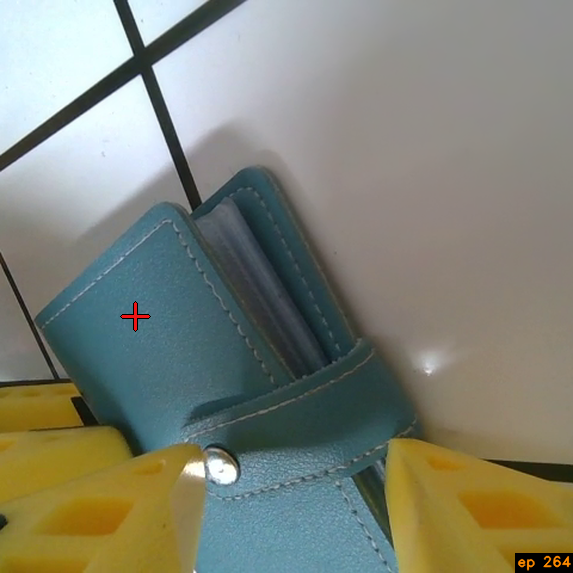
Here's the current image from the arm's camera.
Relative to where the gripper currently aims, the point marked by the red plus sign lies 3.4 cm left and 2.2 cm up.
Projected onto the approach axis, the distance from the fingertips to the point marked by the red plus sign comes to 2.1 cm.
